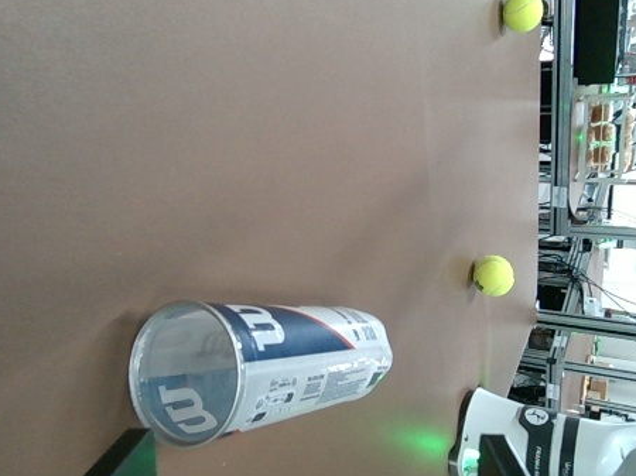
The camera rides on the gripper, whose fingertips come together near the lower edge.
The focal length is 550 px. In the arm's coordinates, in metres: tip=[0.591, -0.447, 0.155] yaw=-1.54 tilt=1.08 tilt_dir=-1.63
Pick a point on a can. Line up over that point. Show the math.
Can: pixel (266, 367)
Where the gripper would land: (10, 377)
Offset right in the picture ≈ 0.099 m
Offset up in the picture ≈ -0.020 m
Picture right, in the arm's axes = (cos(yaw), sin(yaw)) = (cos(-1.54), sin(-1.54)) = (0.031, -1.000)
Picture up, in the arm's axes = (-sin(yaw), cos(yaw)) = (1.000, 0.031)
Move = offset right × picture right + offset up × picture up = 0.099 × (0.031, -1.000) + (-0.020) × (1.000, 0.031) = (-0.017, -0.100) m
Goal = tip + move = (0.591, -0.447) + (-0.017, -0.100) = (0.574, -0.547) m
Length of the move = √((-0.017)² + (-0.100)²) = 0.101 m
Lined up to begin with (within 0.02 m)? 0.101 ≥ 0.02, so no
